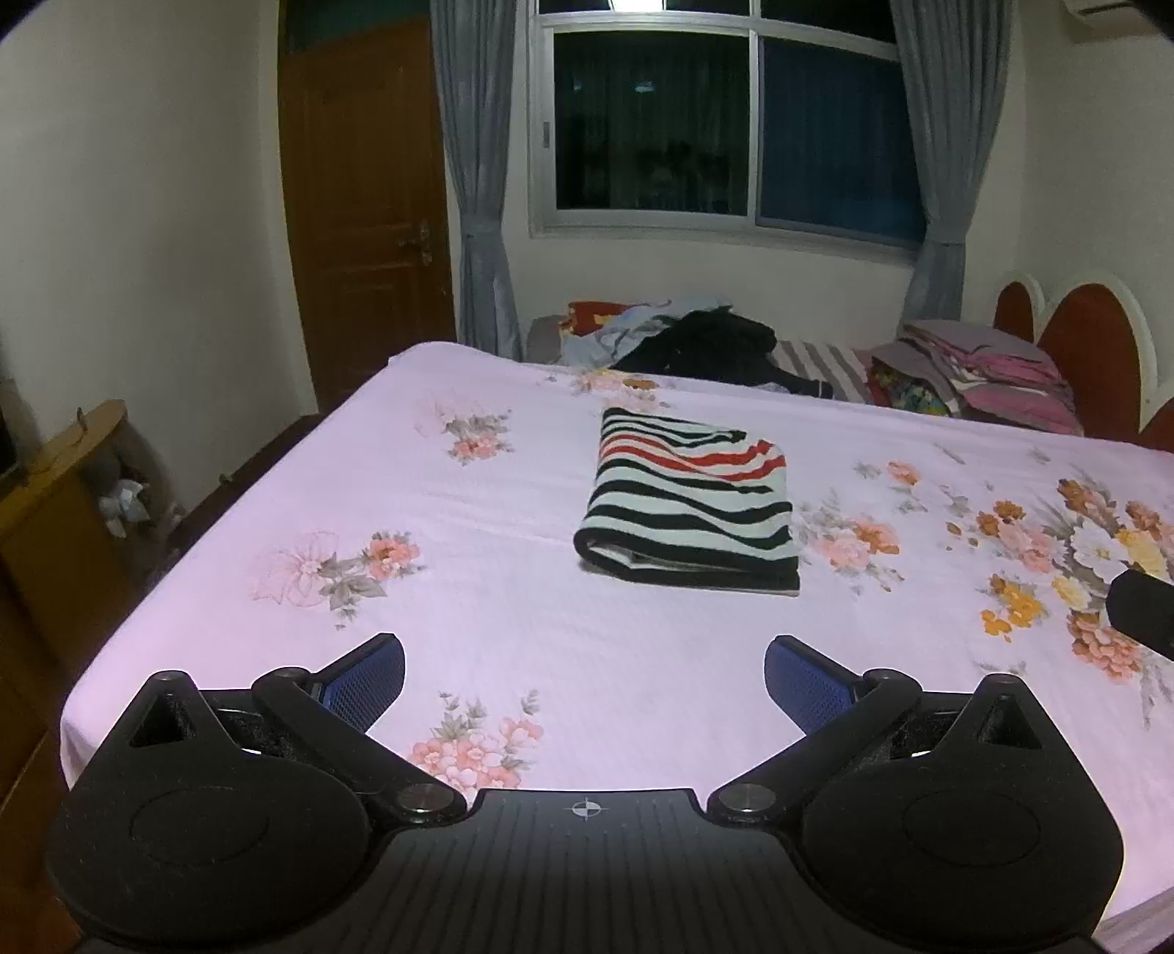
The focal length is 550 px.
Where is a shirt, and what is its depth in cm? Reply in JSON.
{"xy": [690, 507], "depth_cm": 55.2}
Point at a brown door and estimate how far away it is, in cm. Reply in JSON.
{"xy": [360, 206], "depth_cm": 196.4}
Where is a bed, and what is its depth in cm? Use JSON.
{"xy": [514, 632], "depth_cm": 45.7}
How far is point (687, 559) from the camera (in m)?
0.511
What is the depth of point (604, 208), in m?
1.985
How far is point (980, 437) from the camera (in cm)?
78.3
